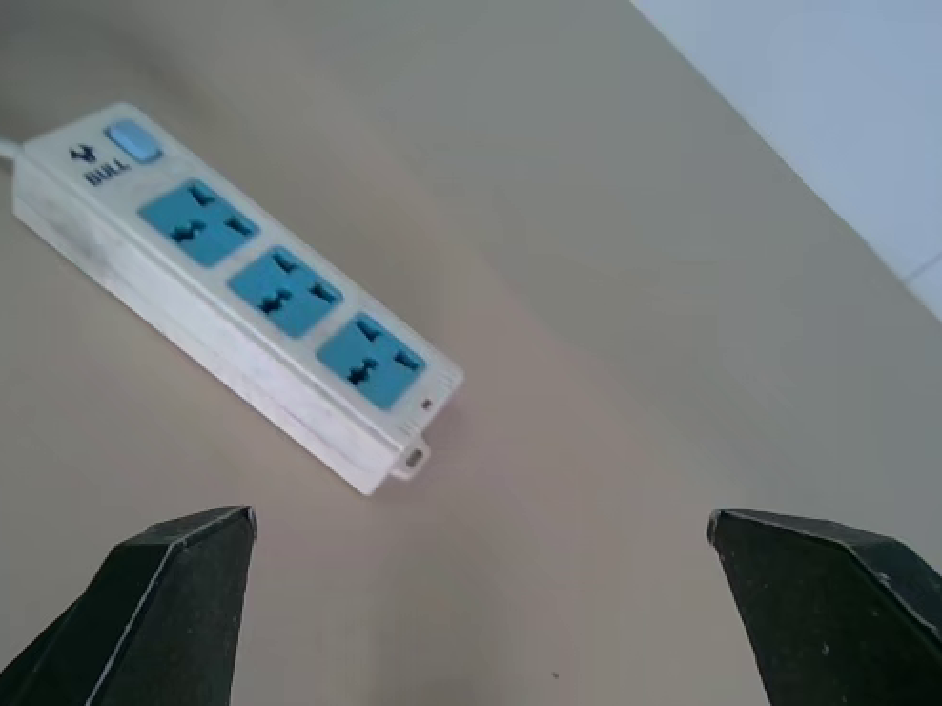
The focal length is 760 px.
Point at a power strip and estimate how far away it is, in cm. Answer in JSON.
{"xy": [117, 195], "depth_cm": 27.0}
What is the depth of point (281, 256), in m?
0.292
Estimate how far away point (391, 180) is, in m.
0.413
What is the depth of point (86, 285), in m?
0.287
